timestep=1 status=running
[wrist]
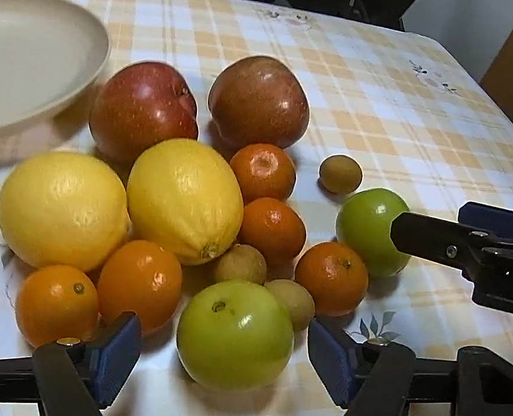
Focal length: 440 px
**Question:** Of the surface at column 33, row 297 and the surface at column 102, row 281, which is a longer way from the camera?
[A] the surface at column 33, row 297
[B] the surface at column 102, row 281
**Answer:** [B] the surface at column 102, row 281

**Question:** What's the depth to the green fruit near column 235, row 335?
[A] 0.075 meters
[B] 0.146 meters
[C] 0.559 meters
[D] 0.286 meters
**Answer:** [B] 0.146 meters

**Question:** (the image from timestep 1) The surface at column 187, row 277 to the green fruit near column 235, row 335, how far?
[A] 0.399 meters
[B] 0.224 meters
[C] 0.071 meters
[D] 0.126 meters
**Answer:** [C] 0.071 meters

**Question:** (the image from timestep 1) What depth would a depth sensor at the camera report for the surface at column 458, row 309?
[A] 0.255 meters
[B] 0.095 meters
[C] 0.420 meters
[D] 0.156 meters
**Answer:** [A] 0.255 meters

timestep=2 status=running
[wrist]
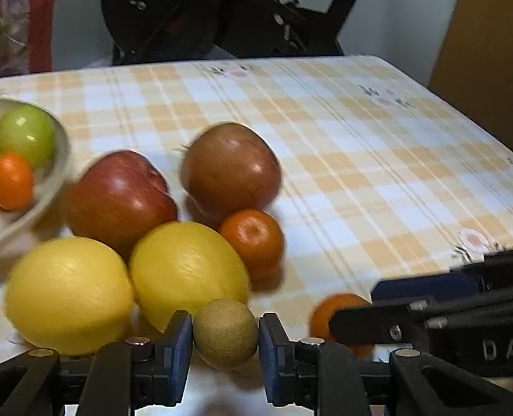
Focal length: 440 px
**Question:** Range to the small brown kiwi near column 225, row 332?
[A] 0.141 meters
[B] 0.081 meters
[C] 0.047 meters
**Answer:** [A] 0.141 meters

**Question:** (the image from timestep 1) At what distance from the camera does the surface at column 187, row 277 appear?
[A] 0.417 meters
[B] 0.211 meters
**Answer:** [B] 0.211 meters

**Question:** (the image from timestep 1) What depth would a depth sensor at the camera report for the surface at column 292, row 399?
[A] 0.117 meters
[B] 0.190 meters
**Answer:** [B] 0.190 meters

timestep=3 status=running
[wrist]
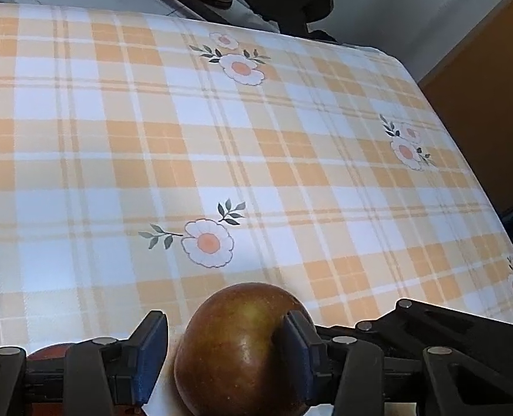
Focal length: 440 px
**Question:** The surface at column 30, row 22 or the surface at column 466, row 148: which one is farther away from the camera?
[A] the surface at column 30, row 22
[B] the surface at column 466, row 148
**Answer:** [B] the surface at column 466, row 148

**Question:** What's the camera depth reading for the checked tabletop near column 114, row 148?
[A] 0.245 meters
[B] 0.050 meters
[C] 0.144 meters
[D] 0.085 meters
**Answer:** [A] 0.245 meters

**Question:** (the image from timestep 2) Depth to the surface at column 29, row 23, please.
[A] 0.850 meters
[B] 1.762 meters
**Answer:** [A] 0.850 meters

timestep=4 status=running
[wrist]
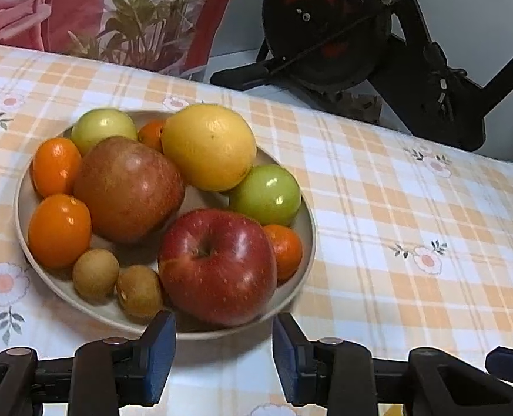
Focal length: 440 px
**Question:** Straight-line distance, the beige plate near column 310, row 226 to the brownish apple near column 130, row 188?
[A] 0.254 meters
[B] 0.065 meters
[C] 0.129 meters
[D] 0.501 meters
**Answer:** [C] 0.129 meters

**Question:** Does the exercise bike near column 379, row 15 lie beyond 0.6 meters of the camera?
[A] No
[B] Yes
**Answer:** [B] Yes

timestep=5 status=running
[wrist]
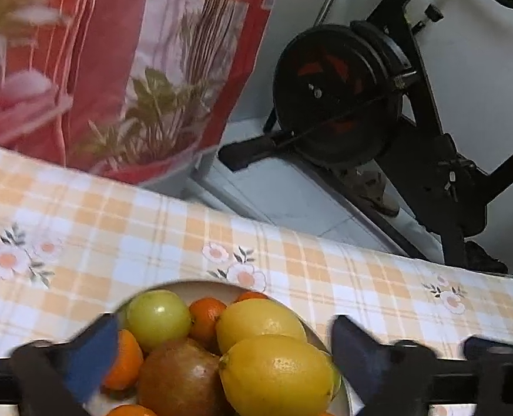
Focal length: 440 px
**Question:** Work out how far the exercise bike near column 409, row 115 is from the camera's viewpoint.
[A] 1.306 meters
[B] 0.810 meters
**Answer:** [A] 1.306 meters

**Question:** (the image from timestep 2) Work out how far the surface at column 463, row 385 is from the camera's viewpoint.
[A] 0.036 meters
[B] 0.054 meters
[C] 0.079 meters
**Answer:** [C] 0.079 meters

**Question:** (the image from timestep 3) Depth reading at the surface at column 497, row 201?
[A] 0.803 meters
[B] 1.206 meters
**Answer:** [A] 0.803 meters

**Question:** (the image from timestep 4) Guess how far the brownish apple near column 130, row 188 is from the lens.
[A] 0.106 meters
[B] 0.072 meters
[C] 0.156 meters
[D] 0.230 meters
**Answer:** [D] 0.230 meters

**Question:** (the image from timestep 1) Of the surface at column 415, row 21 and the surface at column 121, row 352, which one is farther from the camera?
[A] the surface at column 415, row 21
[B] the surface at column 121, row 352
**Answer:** [A] the surface at column 415, row 21

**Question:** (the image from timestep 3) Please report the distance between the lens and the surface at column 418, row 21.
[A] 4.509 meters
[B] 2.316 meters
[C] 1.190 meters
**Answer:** [C] 1.190 meters

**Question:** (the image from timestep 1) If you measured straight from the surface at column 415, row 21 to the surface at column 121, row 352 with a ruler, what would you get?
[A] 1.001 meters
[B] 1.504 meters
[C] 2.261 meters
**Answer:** [B] 1.504 meters

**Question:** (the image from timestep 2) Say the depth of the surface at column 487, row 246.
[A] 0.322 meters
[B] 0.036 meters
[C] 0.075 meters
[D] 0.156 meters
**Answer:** [A] 0.322 meters

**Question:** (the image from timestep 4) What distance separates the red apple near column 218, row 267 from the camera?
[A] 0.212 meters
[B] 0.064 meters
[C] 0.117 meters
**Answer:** [A] 0.212 meters

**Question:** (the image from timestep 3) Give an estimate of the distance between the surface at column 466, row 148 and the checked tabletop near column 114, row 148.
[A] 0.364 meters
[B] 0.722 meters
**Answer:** [B] 0.722 meters

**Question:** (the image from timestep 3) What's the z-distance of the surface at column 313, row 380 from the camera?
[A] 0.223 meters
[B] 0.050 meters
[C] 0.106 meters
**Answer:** [C] 0.106 meters

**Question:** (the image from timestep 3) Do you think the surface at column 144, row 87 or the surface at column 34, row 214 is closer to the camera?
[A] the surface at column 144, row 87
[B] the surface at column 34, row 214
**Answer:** [B] the surface at column 34, row 214

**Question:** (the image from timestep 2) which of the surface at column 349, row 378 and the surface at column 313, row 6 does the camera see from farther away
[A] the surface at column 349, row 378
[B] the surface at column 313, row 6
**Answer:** [B] the surface at column 313, row 6

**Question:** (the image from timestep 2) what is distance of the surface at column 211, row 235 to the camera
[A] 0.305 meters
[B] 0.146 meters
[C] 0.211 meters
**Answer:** [C] 0.211 meters

